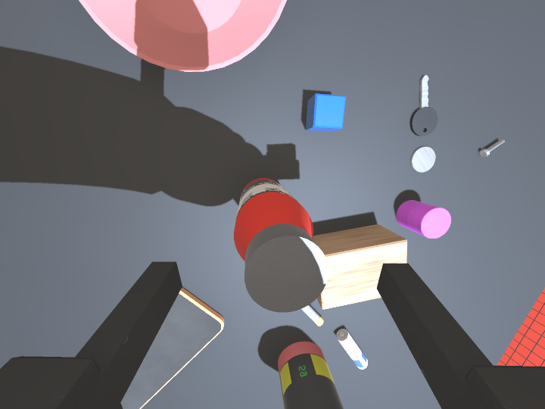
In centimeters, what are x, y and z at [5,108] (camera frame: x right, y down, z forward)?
(-20.2, -7.3, 16.0)

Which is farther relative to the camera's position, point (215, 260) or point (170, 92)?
point (215, 260)

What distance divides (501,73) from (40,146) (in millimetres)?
404

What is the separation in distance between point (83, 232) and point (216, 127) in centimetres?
15.0

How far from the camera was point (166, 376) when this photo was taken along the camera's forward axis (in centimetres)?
22.0

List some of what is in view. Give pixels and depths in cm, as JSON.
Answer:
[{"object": "battery", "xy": [352, 348], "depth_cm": 23.1}, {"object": "coin", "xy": [422, 159], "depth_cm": 20.4}, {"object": "bottle", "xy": [278, 248], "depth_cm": 7.2}, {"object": "key", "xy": [424, 113], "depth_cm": 19.3}, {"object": "cylinder", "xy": [424, 218], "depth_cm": 18.3}, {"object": "block", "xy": [357, 263], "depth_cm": 17.4}]

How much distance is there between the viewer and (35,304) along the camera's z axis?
7.75 inches

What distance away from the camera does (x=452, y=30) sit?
0.598ft

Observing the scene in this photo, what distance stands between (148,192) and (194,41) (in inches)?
4.89

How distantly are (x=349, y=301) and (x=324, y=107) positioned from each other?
6.36 inches

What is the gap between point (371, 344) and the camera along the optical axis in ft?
0.824

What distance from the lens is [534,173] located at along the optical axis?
0.731 feet

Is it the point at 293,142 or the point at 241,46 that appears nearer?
the point at 241,46

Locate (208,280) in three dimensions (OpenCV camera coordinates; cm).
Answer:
(-6.4, 7.6, 21.0)

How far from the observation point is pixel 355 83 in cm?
18.3

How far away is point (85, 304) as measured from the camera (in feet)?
0.662

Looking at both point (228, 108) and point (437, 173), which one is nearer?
point (228, 108)

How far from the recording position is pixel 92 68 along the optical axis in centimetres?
16.1
